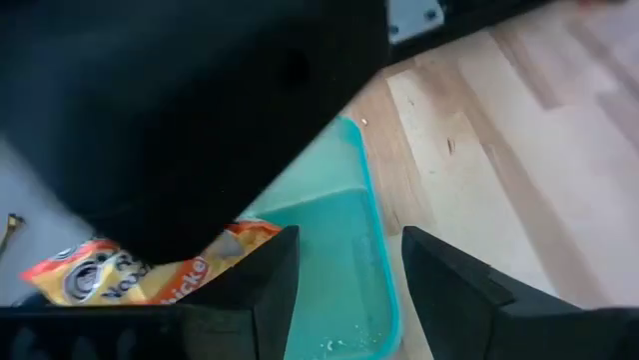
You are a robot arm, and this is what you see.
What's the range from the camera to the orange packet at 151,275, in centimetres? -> About 18 cm.
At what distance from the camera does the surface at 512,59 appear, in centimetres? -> About 24 cm.
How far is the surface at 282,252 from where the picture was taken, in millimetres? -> About 83 mm.
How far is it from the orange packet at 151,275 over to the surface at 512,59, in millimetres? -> About 280 mm.
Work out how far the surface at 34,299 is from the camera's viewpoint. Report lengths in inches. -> About 10 in.
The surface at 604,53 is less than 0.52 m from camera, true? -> Yep.
